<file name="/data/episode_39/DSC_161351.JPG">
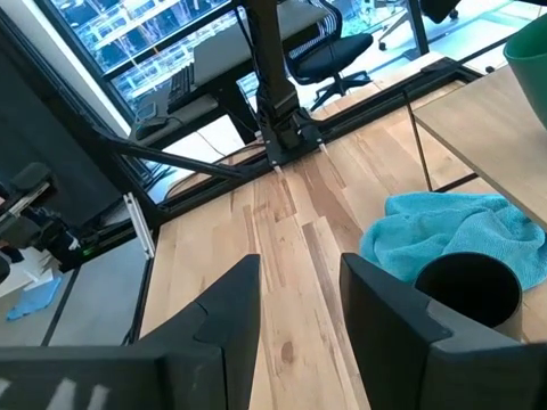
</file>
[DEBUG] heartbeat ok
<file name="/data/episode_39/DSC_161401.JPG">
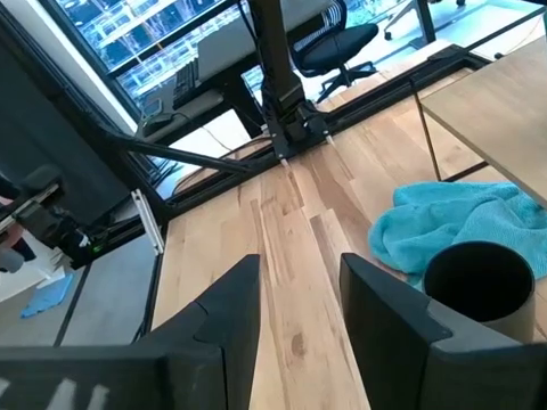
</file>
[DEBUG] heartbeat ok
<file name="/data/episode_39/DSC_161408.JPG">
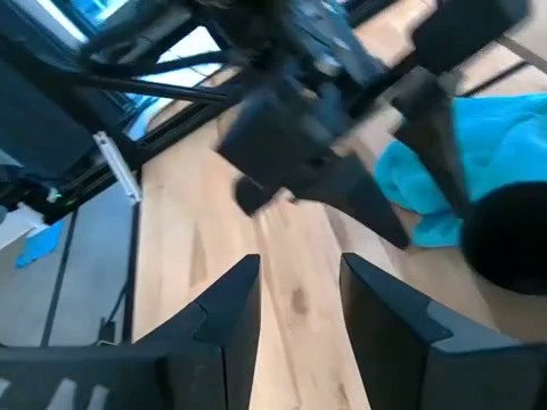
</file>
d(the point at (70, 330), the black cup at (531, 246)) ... 2.3 metres
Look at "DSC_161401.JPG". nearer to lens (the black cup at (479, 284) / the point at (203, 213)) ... the black cup at (479, 284)
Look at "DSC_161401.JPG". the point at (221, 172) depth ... 0.9 metres
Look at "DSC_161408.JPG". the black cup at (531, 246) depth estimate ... 0.3 metres
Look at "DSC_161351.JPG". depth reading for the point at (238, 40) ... 1.3 metres
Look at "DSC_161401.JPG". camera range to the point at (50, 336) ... 2.4 metres
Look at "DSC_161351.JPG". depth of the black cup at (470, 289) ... 0.3 metres
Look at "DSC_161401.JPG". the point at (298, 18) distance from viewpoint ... 1.1 metres
